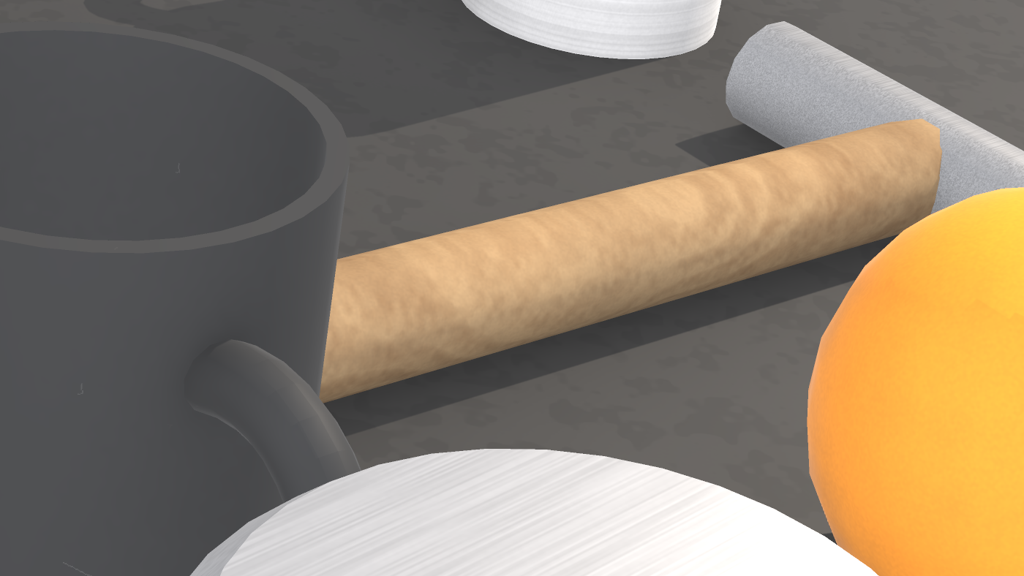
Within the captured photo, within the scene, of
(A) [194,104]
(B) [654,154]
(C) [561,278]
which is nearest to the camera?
(A) [194,104]

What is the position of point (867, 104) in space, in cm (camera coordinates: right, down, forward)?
(8.2, -4.2, 53.2)

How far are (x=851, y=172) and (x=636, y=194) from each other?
57mm

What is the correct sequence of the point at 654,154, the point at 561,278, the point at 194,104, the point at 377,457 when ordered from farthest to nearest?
the point at 654,154 → the point at 561,278 → the point at 377,457 → the point at 194,104

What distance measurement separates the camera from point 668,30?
0.60 meters

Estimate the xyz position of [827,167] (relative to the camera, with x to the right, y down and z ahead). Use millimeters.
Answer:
(68, -26, 497)

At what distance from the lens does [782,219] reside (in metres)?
0.48

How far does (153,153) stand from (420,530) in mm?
136

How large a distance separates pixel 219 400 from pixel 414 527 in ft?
0.24

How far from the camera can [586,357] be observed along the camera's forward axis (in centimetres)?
45.9

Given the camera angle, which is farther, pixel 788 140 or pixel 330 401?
pixel 788 140

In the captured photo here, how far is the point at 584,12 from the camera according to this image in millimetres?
588

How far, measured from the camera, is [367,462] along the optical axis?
1.363ft

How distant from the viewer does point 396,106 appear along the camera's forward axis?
0.55m

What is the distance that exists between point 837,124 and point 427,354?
0.485 feet

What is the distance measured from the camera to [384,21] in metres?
0.59

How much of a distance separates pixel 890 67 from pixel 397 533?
432 mm

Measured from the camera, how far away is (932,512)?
0.36 metres

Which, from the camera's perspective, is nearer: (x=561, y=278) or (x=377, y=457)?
(x=377, y=457)

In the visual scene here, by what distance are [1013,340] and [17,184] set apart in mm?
150

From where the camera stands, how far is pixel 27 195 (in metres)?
0.33

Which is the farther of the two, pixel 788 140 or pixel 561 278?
pixel 788 140

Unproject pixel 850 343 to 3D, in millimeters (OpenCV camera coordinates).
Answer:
(54, 9, 372)
